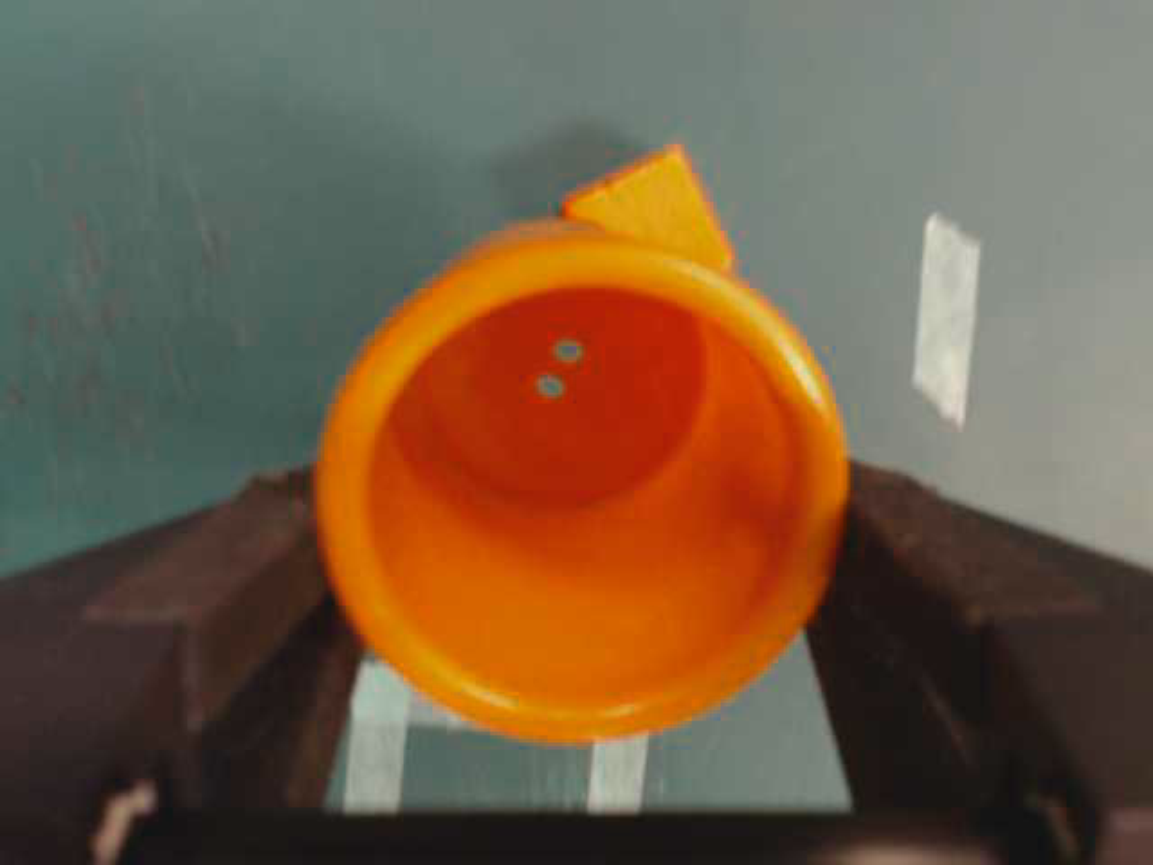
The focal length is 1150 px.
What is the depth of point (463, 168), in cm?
22.5
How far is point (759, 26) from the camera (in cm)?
22.1
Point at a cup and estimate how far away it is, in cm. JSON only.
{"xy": [581, 496], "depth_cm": 16.9}
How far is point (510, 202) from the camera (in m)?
0.227
